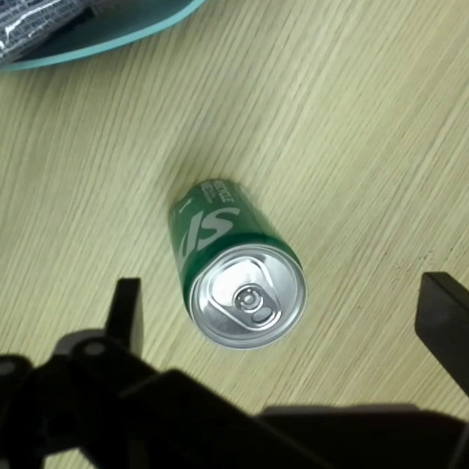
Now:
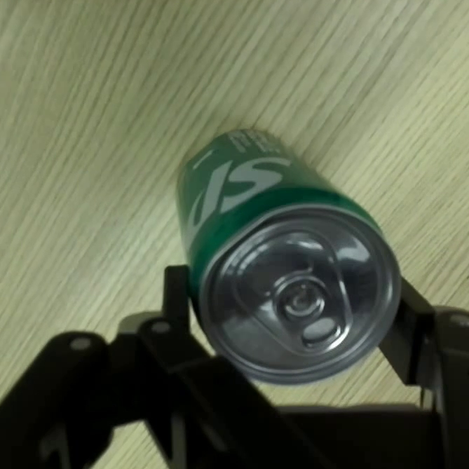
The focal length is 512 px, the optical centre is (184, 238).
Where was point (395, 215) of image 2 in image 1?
[324, 216]
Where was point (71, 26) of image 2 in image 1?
[76, 121]
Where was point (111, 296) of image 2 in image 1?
hidden
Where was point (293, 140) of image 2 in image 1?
[241, 176]
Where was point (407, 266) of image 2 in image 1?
[339, 251]
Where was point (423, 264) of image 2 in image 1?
[351, 248]
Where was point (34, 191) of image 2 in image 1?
[63, 234]
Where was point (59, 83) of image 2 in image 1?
[72, 159]
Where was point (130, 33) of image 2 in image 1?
[117, 119]
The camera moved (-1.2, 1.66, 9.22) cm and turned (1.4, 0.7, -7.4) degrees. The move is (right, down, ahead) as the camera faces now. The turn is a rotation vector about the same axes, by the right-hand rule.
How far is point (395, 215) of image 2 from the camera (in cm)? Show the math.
In image 1: (324, 216)
Lens distortion: small
Without the rotation = (324, 216) rotated by (-1.4, -0.7, 7.4) degrees = (318, 246)
Disparity in x = 318 - 395 = -77 px
Pixels from centre = 318 - 184 = 134 px
Depth = (focal length * move right - pixels from centre * move ahead) / disparity = (512 * (-1.2) - 134 * 9.22) / (-77) = (-614.4 - 1235.48) / (-77) = -1849.88 / (-77) = 24.0 cm
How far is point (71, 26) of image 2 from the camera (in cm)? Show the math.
In image 1: (76, 121)
Lens distortion: small
Without the rotation = (76, 121) rotated by (-1.4, -0.7, 7.4) degrees = (85, 121)
Disparity in y = 121 - 26 = 95 px
Pixels from centre = 121 - 238 = -117 px
Depth = (focal length * move down - pixels from centre * move ahead) / disparity = (512 * 1.66 - (-117) * 9.22) / 95 = (849.92 - (-1078.74)) / 95 = 1928.66 / 95 = 20.3 cm
